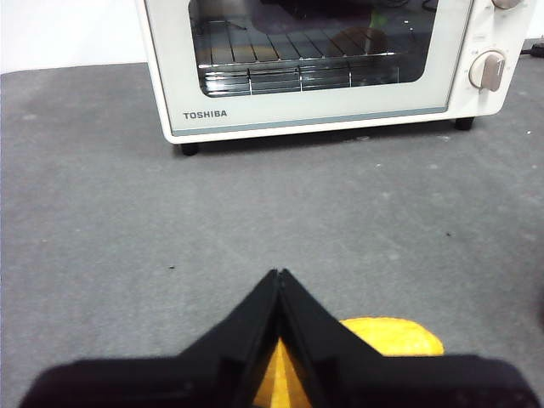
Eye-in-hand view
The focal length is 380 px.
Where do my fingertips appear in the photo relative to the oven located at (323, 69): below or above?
below
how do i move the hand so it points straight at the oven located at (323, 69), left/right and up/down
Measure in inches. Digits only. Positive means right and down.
+1.7, -2.5
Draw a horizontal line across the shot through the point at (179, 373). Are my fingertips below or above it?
above
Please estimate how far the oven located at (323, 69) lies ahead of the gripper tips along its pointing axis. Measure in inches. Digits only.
11.6
